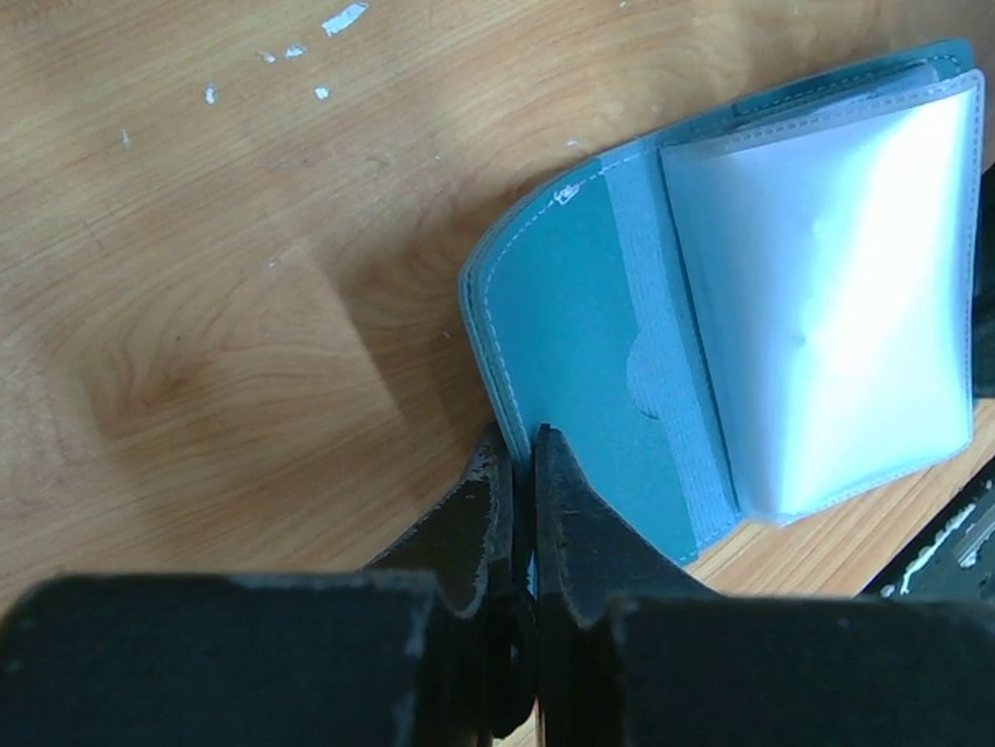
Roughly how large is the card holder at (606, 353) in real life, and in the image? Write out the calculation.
Real span ≈ 10.3 cm
Opposite edges: (496, 414), (972, 226)
Span in pixels = √((972 - 496)² + (414 - 226)²) = 512 px
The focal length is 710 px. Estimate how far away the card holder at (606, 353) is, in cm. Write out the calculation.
Distance = focal length · real span / span in pixels = 710 · 10.3 / 512 = 14.3 cm
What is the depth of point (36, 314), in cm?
10.9
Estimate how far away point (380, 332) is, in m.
0.137
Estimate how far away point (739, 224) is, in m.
0.144
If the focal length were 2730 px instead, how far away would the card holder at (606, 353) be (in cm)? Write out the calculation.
Distance = focal length · real span / span in pixels = 2730 · 10.3 / 512 = 54.9 cm
